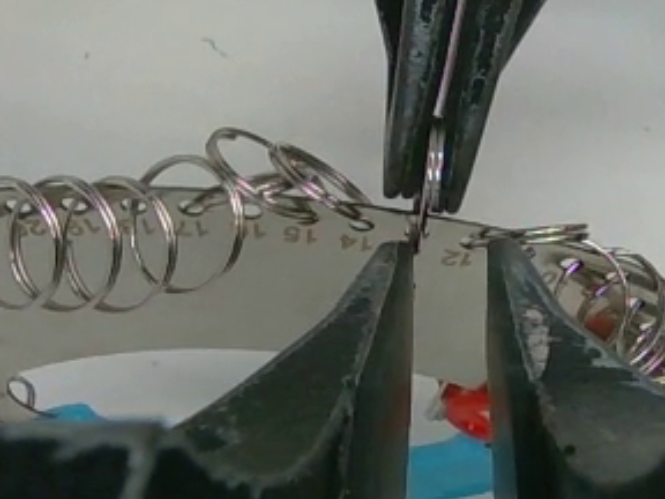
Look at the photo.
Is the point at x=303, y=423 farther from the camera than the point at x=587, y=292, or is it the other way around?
point at x=587, y=292
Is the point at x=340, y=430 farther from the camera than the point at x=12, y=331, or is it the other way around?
point at x=12, y=331
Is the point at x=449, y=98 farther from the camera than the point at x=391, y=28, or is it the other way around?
point at x=391, y=28
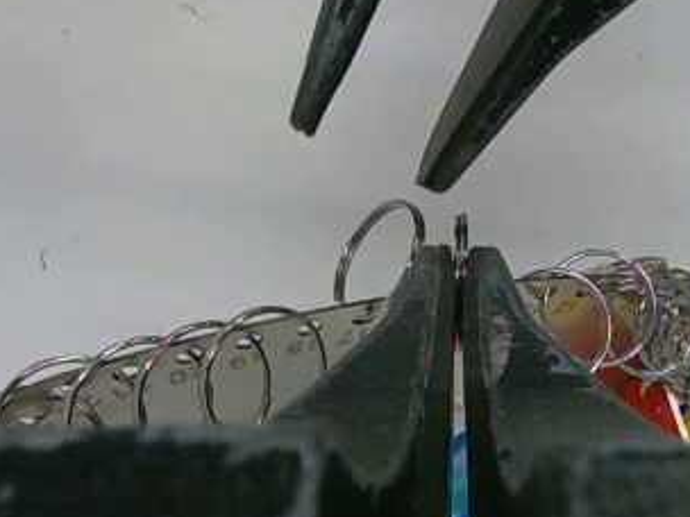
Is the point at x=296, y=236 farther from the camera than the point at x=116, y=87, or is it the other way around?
point at x=116, y=87
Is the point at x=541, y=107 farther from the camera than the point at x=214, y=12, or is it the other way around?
point at x=214, y=12
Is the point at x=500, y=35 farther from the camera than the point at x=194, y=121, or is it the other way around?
point at x=194, y=121
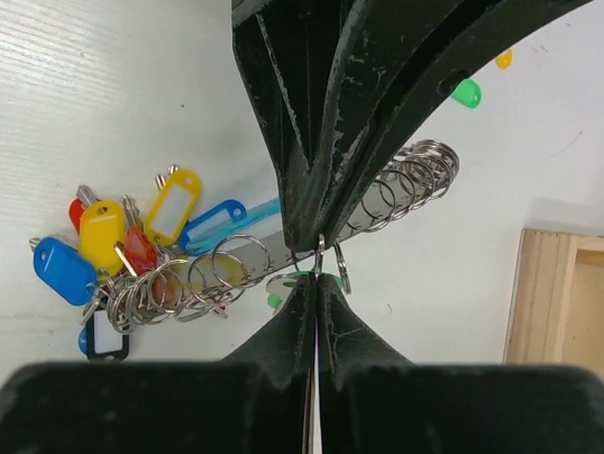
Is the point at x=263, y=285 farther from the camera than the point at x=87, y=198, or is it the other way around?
point at x=263, y=285
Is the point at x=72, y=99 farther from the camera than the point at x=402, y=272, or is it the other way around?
point at x=402, y=272
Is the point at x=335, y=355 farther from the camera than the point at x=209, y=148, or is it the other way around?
point at x=209, y=148
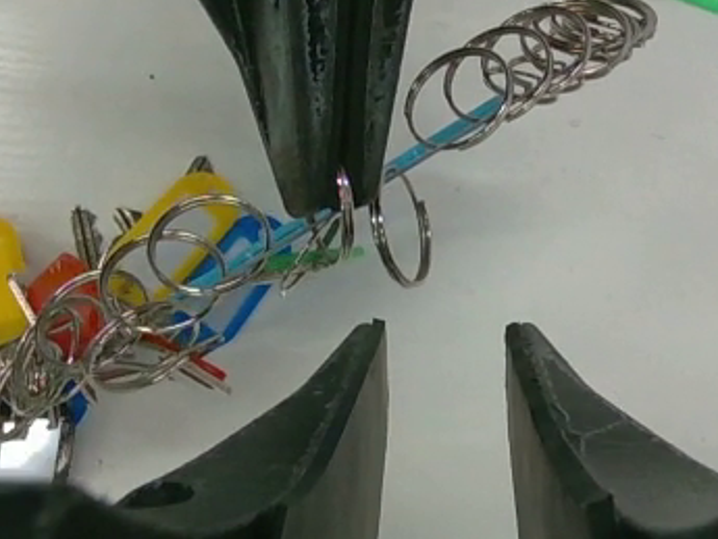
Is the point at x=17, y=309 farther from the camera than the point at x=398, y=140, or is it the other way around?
point at x=398, y=140
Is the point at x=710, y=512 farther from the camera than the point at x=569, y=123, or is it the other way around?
point at x=569, y=123
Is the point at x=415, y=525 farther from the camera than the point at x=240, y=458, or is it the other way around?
point at x=415, y=525
